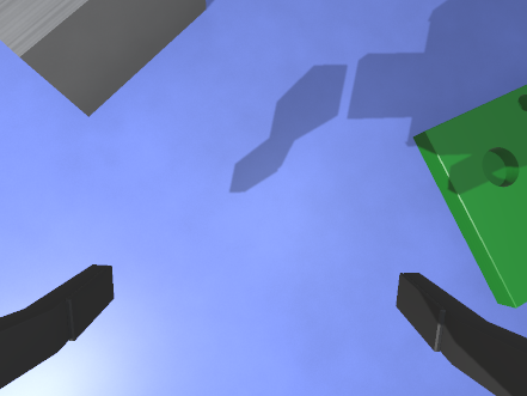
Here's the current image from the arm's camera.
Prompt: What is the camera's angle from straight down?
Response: 10°

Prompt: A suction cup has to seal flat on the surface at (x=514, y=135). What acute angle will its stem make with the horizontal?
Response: 90°

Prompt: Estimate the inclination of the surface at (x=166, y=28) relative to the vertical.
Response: 0°

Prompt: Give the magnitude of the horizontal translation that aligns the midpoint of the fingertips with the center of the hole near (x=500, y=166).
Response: 17 cm

